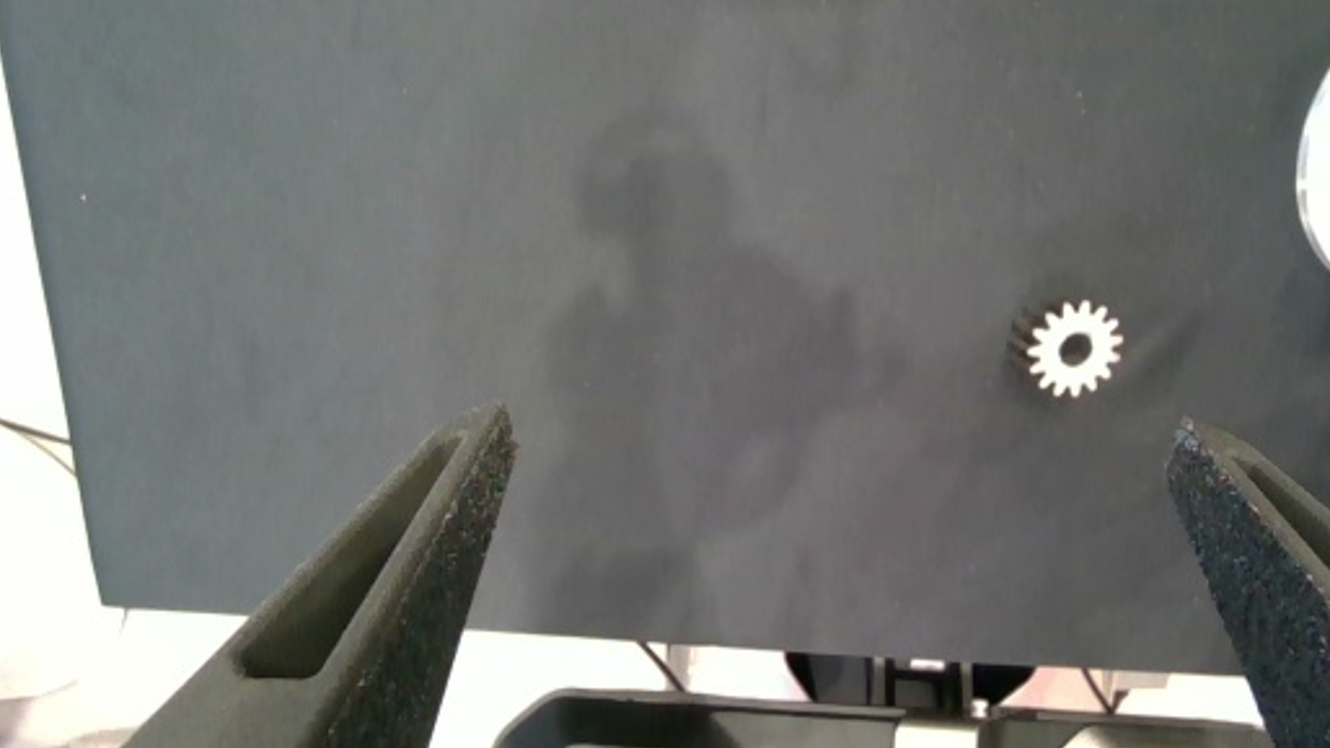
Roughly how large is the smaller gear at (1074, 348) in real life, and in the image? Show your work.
True span: about 4.4 cm
Endpoints: (1021, 362), (1121, 337)
Span in pixels = sqrt((1121 - 1021)^2 + (362 - 337)^2) = 103 px
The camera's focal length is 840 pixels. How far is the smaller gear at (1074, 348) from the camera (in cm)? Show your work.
Distance from the camera = focal length * true span / span in pixels = 840 * 4.4 / 103 = 35.9 cm
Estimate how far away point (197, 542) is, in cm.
38.0
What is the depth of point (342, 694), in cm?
7.6
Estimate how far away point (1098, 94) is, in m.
0.349
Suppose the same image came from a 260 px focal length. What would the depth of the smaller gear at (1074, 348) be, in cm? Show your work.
Distance from the camera = focal length * true span / span in pixels = 260 * 4.4 / 103 = 11.1 cm
